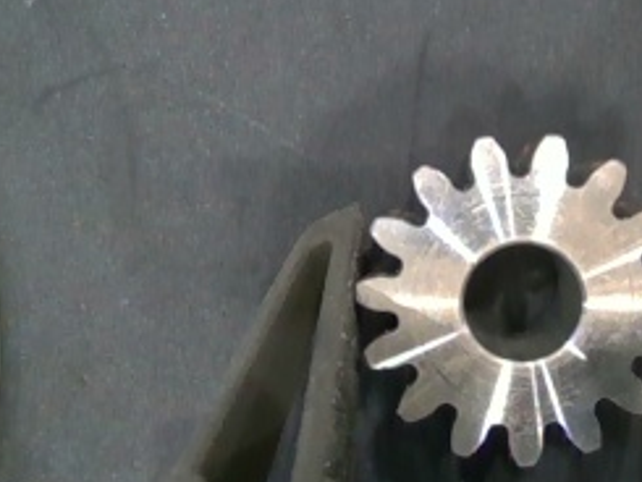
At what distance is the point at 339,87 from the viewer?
0.129m

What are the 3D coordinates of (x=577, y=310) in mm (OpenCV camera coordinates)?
(31, 9, 101)

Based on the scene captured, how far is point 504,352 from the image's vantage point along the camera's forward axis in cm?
10.4

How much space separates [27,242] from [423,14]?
0.070 meters

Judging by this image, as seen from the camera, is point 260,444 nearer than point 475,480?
Yes

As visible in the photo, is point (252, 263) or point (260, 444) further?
point (252, 263)

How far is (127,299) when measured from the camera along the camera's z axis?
0.137 m

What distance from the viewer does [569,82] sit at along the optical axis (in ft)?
0.408

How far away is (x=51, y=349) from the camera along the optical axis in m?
0.139

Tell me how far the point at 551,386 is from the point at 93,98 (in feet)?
0.265

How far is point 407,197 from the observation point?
12.9cm

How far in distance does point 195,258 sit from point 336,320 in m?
0.045

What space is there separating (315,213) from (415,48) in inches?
1.14

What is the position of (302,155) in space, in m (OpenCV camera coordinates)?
(-0.002, -0.013, 0.131)

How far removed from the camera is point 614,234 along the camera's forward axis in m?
0.101

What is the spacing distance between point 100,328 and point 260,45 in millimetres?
50

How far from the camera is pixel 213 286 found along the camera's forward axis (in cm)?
13.4

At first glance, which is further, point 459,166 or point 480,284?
point 459,166

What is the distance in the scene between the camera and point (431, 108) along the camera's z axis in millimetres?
128

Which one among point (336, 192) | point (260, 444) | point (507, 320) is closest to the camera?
point (260, 444)

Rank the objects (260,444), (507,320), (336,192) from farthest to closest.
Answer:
(336,192) → (507,320) → (260,444)

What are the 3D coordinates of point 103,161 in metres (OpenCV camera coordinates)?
(-0.032, -0.012, 0.135)
